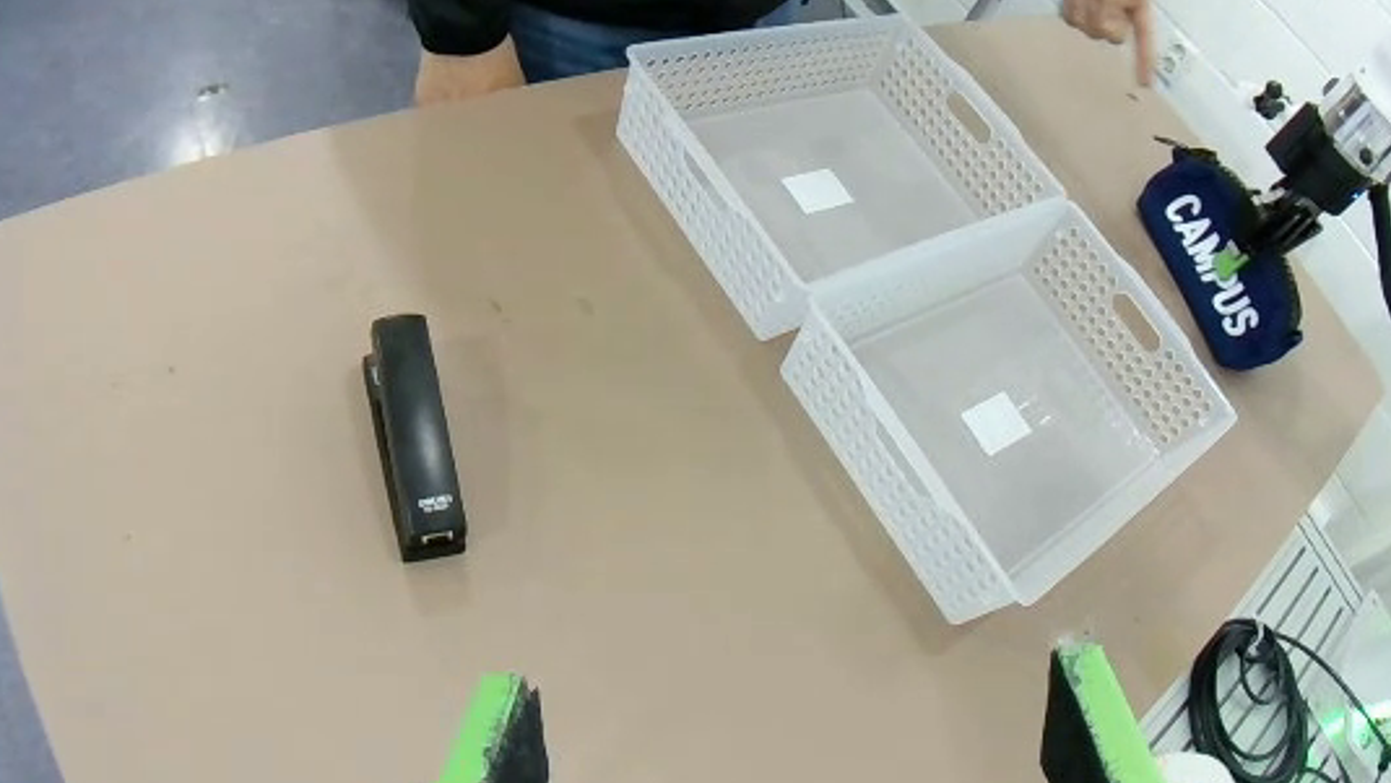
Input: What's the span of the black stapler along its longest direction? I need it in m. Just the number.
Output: 0.12
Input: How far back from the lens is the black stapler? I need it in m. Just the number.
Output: 0.42
